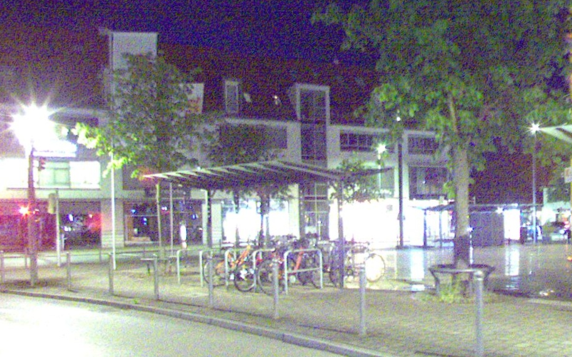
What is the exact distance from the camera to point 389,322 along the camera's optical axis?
8468 mm

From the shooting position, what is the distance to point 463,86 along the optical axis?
413 inches

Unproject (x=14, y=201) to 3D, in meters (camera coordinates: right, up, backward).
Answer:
(-18.67, -1.64, -45.72)

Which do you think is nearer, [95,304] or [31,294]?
[95,304]

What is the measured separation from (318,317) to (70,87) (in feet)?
143

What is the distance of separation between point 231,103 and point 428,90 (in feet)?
144

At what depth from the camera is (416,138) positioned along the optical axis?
60.8m

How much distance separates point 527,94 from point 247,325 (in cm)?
539

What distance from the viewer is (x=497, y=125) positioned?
38.1 feet

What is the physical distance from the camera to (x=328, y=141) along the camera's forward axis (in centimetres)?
5652

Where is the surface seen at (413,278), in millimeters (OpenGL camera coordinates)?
(3158, -2397, -15129)

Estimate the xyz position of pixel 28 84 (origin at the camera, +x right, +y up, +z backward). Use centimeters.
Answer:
(-1834, 648, -4779)

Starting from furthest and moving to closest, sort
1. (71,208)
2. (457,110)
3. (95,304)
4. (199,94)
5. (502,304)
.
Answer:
1. (71,208)
2. (199,94)
3. (95,304)
4. (457,110)
5. (502,304)

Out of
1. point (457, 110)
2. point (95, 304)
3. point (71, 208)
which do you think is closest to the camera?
point (457, 110)

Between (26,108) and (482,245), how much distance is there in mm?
32559

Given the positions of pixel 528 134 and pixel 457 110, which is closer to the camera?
pixel 528 134

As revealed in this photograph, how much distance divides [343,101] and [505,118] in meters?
49.6

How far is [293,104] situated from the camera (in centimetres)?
5586

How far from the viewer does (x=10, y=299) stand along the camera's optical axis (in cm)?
1572

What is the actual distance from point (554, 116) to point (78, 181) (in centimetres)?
4318

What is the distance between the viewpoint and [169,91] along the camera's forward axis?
19573mm

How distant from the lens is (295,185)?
13.8 m
